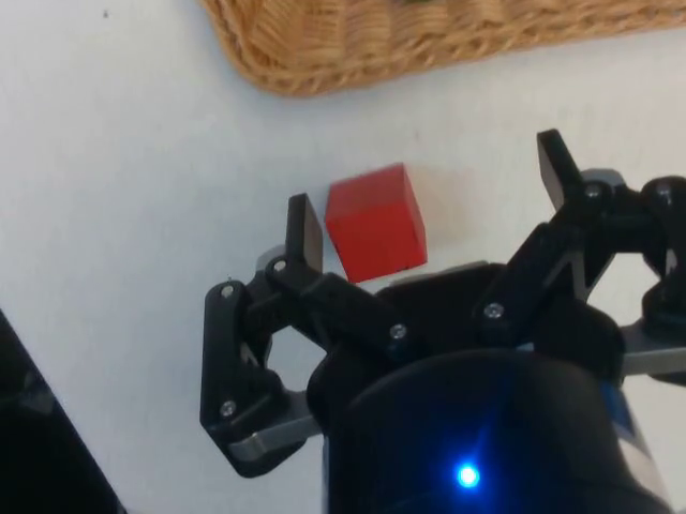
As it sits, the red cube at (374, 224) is 5.1 cm tall.
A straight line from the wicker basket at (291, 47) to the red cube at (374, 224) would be 10.6 cm long.
